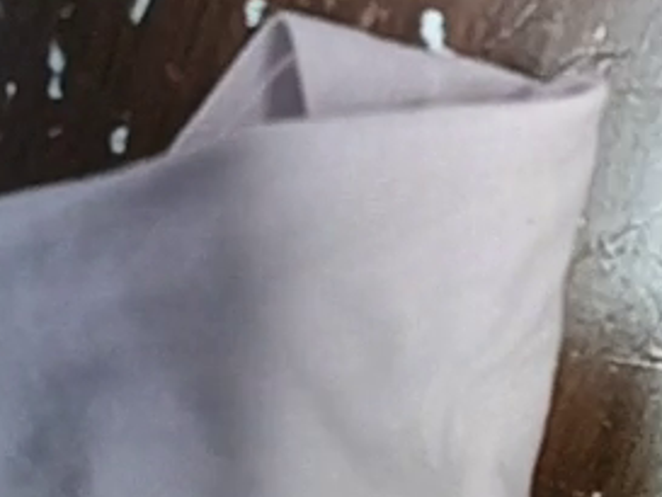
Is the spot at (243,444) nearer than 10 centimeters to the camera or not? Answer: yes
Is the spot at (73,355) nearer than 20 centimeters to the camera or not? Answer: yes
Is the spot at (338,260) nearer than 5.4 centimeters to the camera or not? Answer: no
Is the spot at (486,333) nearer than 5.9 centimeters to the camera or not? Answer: no
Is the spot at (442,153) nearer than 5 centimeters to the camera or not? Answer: no
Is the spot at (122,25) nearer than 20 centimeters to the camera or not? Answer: yes
